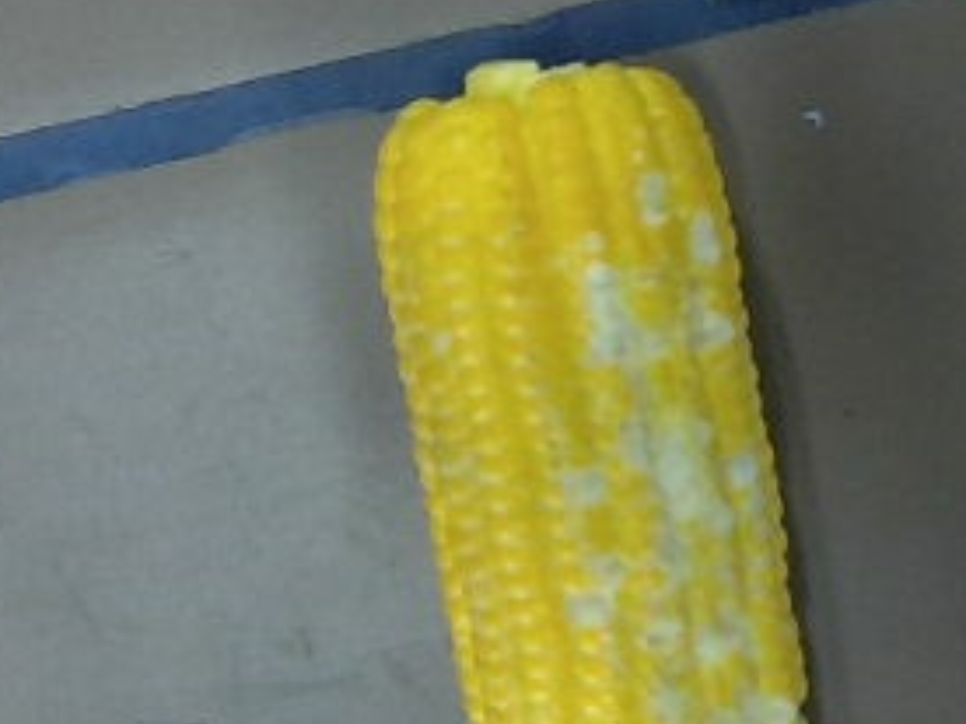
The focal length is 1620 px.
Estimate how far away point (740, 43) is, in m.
0.266
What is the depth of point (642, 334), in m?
0.223
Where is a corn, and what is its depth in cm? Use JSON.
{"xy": [621, 561], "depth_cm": 22.0}
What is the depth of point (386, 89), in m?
0.264
